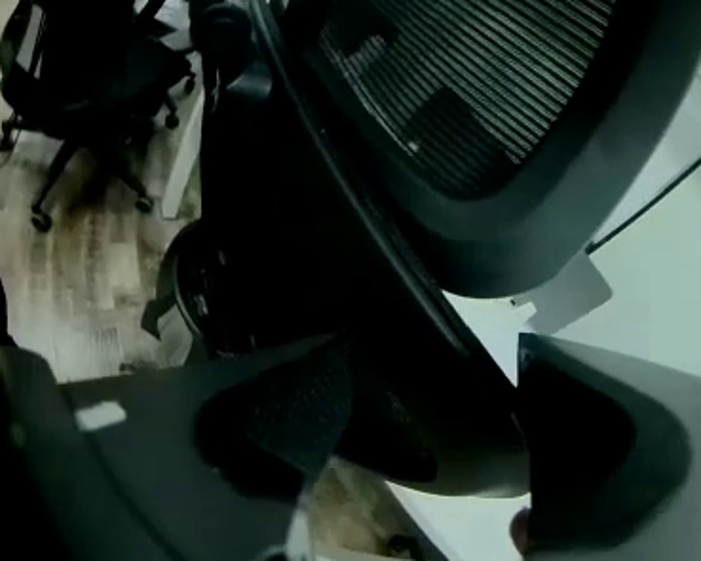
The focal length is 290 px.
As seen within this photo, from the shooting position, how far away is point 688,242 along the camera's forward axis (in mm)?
480

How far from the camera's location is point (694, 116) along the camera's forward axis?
0.37 meters

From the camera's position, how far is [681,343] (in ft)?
1.76

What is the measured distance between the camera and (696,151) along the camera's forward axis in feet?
1.30

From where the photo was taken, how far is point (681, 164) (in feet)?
1.47

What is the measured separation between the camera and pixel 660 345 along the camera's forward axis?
0.59 meters
